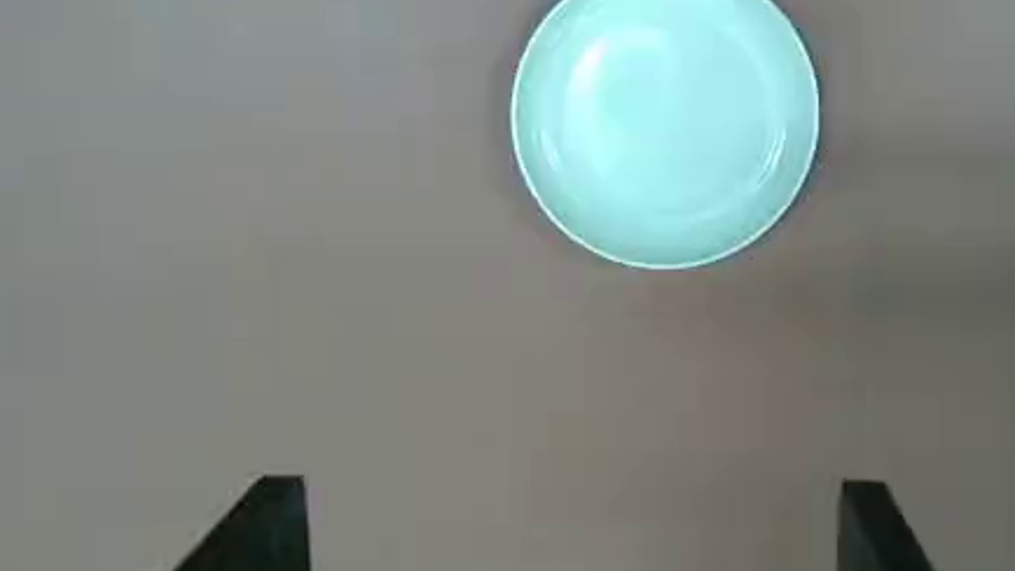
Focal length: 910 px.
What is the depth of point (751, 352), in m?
0.64
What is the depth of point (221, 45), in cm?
60.2
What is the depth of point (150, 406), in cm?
63.6
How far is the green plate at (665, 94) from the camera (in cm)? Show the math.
Real size ≈ 19.8 cm
Edge pixels: (513, 114), (817, 114)
Size in the image = 817 − 513 = 304 px
Distance from the camera = focal length × real size ÷ size in the image = 910 × 19.8 ÷ 304 = 59.3 cm
